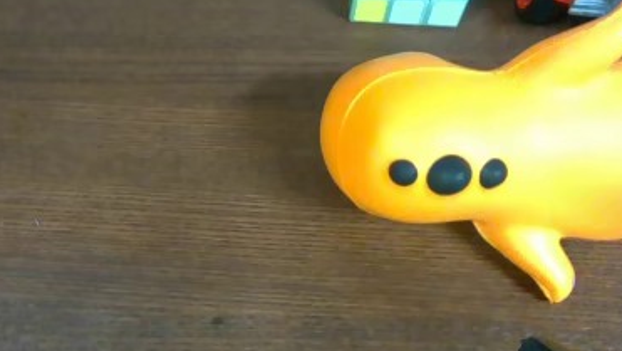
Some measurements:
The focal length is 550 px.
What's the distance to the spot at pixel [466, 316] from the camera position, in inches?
Approx. 8.1 inches.

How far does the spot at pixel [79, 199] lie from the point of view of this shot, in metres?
Approx. 0.215 metres.

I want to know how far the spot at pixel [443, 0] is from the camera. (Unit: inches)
Approx. 10.9 inches.

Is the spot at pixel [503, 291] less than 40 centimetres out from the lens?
Yes.

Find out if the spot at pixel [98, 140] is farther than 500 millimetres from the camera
No.

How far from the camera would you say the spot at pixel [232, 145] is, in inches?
Approx. 9.3 inches.

